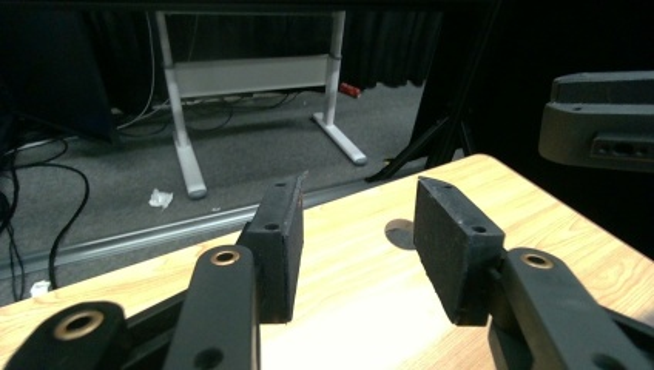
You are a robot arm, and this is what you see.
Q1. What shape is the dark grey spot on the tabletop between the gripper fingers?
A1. Round

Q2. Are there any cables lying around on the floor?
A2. Yes, several

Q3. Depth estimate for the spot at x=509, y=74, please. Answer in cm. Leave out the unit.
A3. 123

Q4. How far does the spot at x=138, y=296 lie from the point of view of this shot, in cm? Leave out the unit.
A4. 30

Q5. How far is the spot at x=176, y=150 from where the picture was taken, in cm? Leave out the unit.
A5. 149

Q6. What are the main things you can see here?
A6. Gripper fingers, a tabletop, metal legs, cables, a curtain and carpet

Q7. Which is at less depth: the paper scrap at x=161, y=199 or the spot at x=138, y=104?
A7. paper scrap at x=161, y=199

